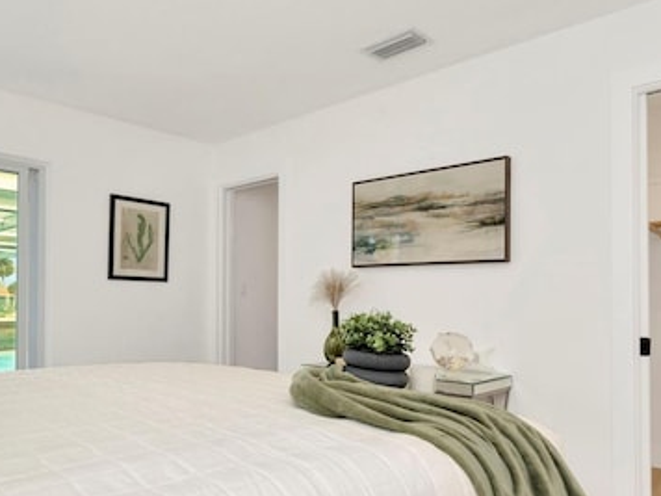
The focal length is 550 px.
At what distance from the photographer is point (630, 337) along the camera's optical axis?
7.93 feet

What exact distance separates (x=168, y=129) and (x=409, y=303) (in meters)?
2.53

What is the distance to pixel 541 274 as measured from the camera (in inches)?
109

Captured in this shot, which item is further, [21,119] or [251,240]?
[251,240]

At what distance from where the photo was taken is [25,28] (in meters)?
3.03

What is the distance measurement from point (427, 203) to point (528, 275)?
79cm

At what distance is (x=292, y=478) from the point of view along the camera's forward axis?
3.03 feet

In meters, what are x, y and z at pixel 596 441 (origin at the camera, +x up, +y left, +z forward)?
(-0.92, -1.27, 2.47)

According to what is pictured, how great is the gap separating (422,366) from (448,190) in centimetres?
103

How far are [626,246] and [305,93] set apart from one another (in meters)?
2.26

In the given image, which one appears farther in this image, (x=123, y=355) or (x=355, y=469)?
(x=123, y=355)

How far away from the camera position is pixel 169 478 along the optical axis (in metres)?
0.90

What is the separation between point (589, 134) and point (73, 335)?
142 inches

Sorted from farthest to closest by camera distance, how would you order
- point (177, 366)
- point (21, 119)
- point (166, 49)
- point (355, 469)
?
point (21, 119) → point (166, 49) → point (177, 366) → point (355, 469)

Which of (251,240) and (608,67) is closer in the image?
(608,67)

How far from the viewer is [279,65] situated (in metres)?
3.40

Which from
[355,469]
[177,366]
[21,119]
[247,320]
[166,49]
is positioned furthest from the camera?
[247,320]

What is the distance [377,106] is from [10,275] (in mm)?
2794

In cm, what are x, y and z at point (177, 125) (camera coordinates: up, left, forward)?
(95, 119, 453)

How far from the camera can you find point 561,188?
108 inches

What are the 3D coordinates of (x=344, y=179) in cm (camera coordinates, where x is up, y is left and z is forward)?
(46, -11, 387)

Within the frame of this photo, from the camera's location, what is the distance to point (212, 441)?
3.72 feet

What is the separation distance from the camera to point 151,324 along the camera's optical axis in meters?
4.51
